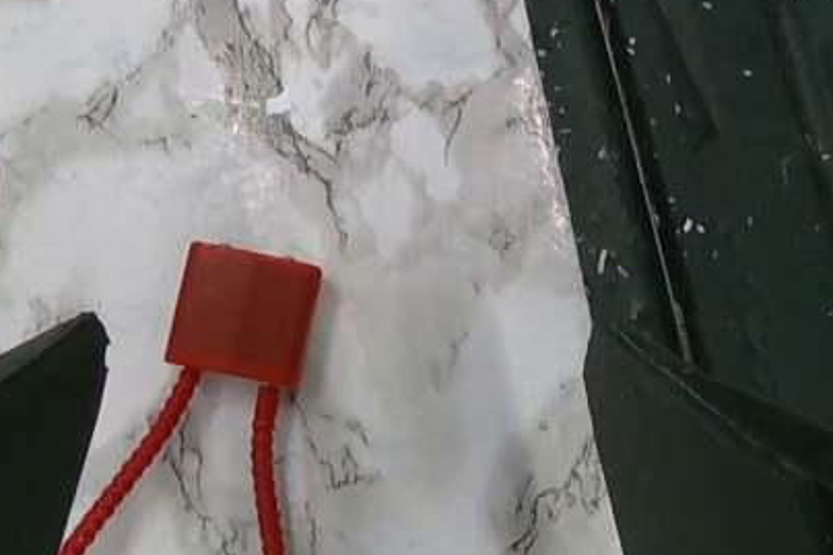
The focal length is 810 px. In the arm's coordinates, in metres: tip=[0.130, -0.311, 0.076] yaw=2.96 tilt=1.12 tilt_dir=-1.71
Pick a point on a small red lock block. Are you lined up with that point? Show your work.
Small red lock block: pixel (246, 304)
Where the gripper would land if it went straight down: (375, 372)
Error right in the picture ≈ -0.030 m
Error up in the picture ≈ 0.015 m
Picture right, in the arm's axes = (cos(yaw), sin(yaw)) = (cos(2.96), sin(2.96)) = (-0.984, 0.181)
Picture up, in the arm's axes = (-sin(yaw), cos(yaw)) = (-0.181, -0.984)
Move = error right × picture right + error up × picture up = -0.030 × (-0.984, 0.181) + 0.015 × (-0.181, -0.984) = (0.027, -0.020) m
Goal = tip + move = (0.130, -0.311) + (0.027, -0.020) = (0.157, -0.331) m
Length of the move = √(0.027² + (-0.020)²) = 0.034 m
Lined up (within 0.02 m)? 0.034 ≥ 0.02, so no
